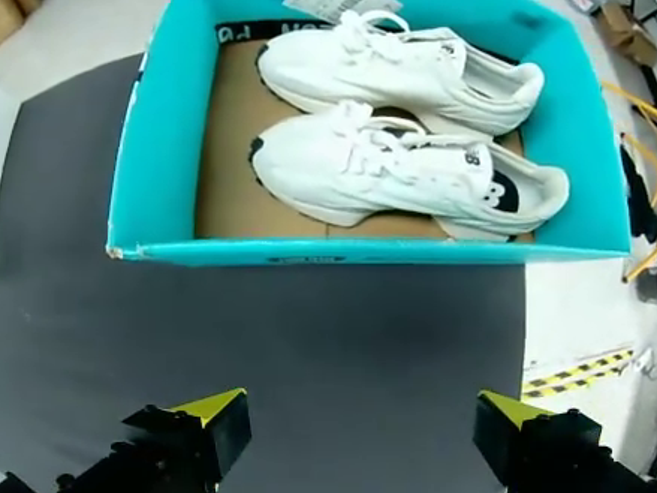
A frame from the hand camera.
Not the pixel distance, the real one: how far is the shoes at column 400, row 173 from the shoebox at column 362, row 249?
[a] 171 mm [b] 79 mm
b
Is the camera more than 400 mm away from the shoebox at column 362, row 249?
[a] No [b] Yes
a
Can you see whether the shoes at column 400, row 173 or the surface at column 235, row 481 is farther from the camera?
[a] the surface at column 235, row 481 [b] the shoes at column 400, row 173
a
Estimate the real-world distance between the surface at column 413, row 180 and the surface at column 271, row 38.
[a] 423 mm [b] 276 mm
b
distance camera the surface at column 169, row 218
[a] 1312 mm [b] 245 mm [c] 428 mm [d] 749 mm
b
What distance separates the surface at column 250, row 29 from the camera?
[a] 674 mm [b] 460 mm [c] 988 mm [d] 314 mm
d
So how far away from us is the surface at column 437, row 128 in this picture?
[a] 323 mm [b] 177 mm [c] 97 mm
a
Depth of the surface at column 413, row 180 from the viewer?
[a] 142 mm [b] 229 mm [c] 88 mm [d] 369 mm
b
